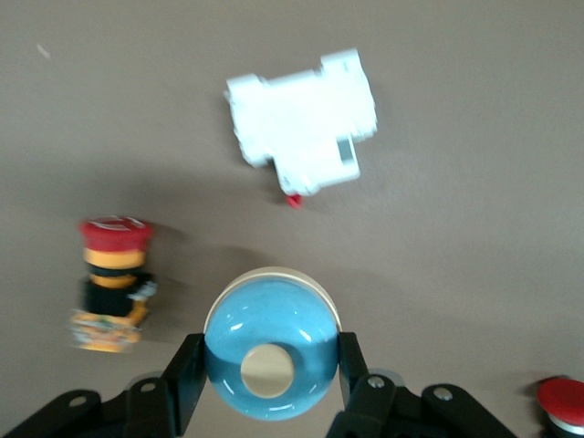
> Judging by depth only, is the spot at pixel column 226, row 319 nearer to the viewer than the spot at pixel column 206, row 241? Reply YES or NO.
YES
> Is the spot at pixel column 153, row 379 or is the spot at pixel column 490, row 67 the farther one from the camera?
Of the spot at pixel column 153, row 379 and the spot at pixel column 490, row 67, the more distant from the viewpoint is the spot at pixel column 490, row 67.
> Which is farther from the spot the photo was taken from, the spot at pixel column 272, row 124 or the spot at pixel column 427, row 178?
Between the spot at pixel column 272, row 124 and the spot at pixel column 427, row 178, the object deeper in the scene is the spot at pixel column 427, row 178.
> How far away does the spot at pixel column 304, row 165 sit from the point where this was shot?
From where the picture was taken, the spot at pixel column 304, row 165 is about 19.6 centimetres away.
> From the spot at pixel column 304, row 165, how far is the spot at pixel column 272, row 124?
Taking depth into account, the spot at pixel column 304, row 165 and the spot at pixel column 272, row 124 are 2.8 centimetres apart.
